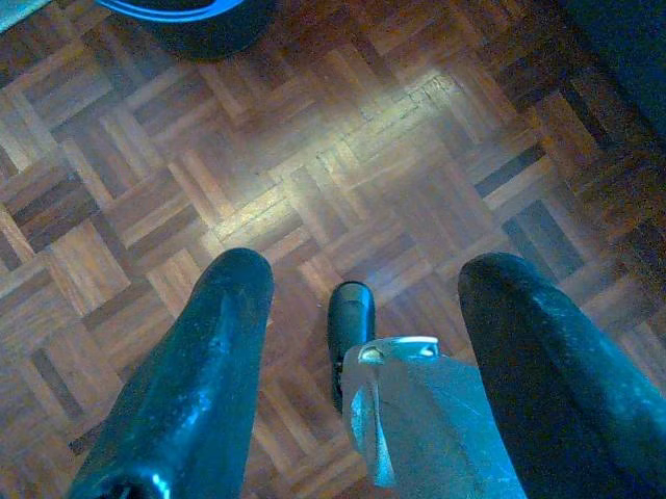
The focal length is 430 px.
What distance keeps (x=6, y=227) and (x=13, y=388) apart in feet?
0.852

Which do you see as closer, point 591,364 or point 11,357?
point 591,364

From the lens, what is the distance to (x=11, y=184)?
0.687m

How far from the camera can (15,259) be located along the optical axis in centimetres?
68.1

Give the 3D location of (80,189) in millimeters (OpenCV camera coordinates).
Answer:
(-415, -106, 681)

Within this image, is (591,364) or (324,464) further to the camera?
(324,464)

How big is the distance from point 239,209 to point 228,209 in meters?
0.018

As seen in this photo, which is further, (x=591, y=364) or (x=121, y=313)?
(x=121, y=313)

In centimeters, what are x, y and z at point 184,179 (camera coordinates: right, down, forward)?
(-24.3, -12.0, 67.7)

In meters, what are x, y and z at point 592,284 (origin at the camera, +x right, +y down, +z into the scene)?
(0.406, 0.047, 0.665)

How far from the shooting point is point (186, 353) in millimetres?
61

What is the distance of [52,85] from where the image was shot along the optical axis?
2.250 feet

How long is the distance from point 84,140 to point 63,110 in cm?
6.2

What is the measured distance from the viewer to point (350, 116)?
0.669 meters

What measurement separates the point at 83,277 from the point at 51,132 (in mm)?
245

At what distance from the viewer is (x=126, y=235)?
2.216 ft

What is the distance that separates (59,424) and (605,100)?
101.0cm

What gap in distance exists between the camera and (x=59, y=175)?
684 mm

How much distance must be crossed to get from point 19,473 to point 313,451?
468 mm

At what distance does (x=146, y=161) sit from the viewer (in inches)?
26.75

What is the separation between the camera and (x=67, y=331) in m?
0.673
